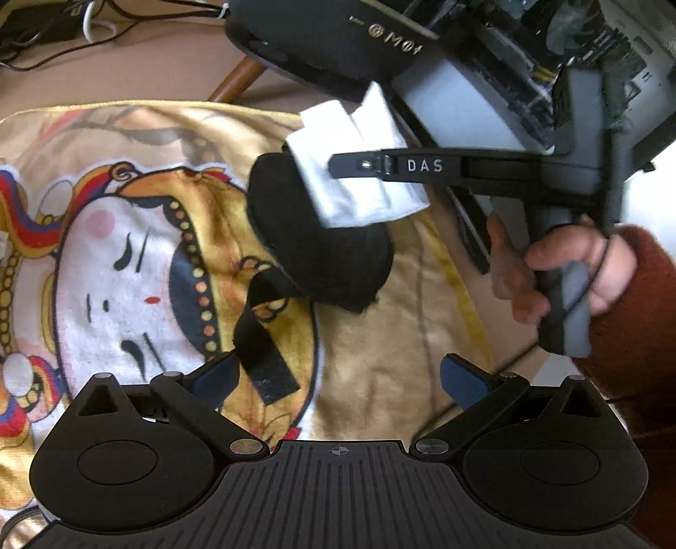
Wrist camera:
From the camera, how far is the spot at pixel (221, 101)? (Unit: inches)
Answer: About 9.9in.
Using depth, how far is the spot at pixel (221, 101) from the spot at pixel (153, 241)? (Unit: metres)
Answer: About 0.164m.
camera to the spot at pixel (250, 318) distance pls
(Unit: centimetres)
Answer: About 18.9cm.
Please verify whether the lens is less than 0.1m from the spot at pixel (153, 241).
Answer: No.
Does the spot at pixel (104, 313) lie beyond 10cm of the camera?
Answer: Yes.
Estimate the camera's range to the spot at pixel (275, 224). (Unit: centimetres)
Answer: About 21.4cm.
